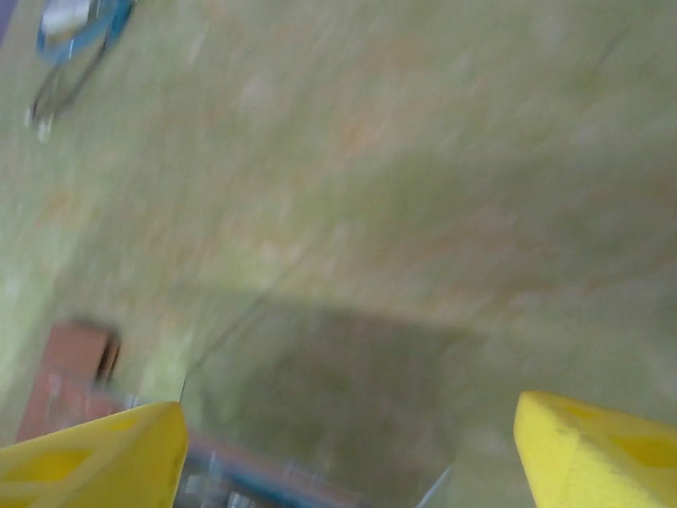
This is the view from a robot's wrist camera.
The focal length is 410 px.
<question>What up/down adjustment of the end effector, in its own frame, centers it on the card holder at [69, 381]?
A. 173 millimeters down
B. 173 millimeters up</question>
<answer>A.</answer>
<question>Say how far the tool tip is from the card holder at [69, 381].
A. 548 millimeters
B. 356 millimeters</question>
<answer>B.</answer>
